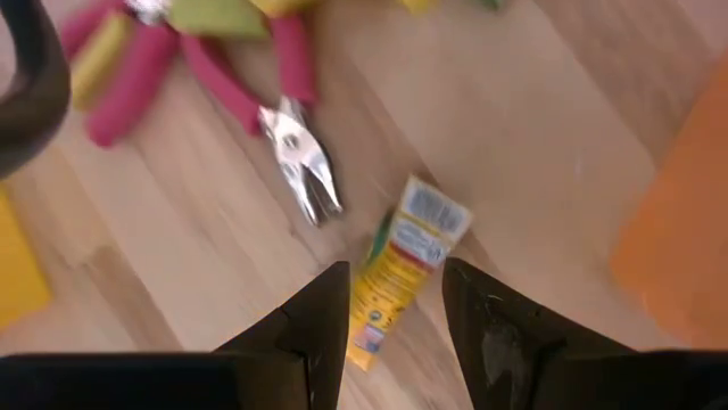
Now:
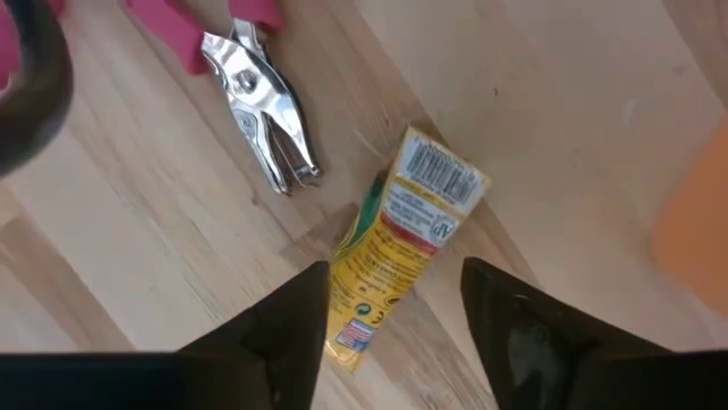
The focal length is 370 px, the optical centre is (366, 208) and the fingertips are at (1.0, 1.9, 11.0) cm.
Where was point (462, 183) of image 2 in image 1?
[451, 217]
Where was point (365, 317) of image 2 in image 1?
[377, 322]
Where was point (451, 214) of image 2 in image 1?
[443, 241]
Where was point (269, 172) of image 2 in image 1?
[304, 209]
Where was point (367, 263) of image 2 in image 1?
[379, 278]
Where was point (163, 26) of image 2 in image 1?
[231, 102]
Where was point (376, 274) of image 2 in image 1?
[386, 287]
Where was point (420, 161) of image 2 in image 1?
[418, 200]
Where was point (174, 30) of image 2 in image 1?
[238, 104]
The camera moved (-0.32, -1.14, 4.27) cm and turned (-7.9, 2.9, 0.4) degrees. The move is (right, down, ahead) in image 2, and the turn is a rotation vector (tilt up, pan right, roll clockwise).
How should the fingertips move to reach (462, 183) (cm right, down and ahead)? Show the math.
In image 1: (451, 217)
Lens distortion: small
With the camera's turn undone = (451, 217) rotated by (7.9, -2.9, -0.4) degrees = (432, 165)
Shift in x = 432 - 462 = -30 px
Pixels from centre = 432 - 366 = 66 px
Depth = (focal length · move right - pixels from centre · move ahead) / shift = (370 · (-0.32) - 66 · 4.27) / (-30) = (-118.4 - 281.82) / (-30) = -400.22 / (-30) = 13.3 cm
Right of the camera = (x - centre x) · depth / focal length = (462 - 366) · 13.3 / 370 = 3.5 cm
Down from the camera = (y - centre y) · depth / focal length = (183 - 208) · 13.3 / 370 = -0.9 cm
Offset = (right, down, depth) - fingertips = (3.5, -0.9, 13.3) - (1.0, 1.9, 11.0) = (2.5, -2.8, 2.3) cm
Would the fingertips close on that exact spot? no
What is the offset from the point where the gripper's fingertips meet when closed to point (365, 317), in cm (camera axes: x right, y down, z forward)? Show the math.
In image 1: (377, 322)
Lens distortion: small
With the camera's turn undone = (377, 322) rotated by (7.9, -2.9, -0.4) degrees = (359, 268)
Shift in y = 268 - 317 = -49 px
Pixels from centre = 268 - 208 = 60 px
Depth = (focal length · move down - pixels from centre · move ahead) / shift = (370 · (-1.14) - 60 · 4.27) / (-49) = (-421.8 - 256.2) / (-49) = -678 / (-49) = 13.8 cm
Right of the camera = (x - centre x) · depth / focal length = (365 - 366) · 13.8 / 370 = 0.0 cm
Down from the camera = (y - centre y) · depth / focal length = (317 - 208) · 13.8 / 370 = 4.1 cm
Offset = (right, down, depth) - fingertips = (0.0, 4.1, 13.8) - (1.0, 1.9, 11.0) = (-1.0, 2.2, 2.8) cm
Would the fingertips close on that exact spot? no
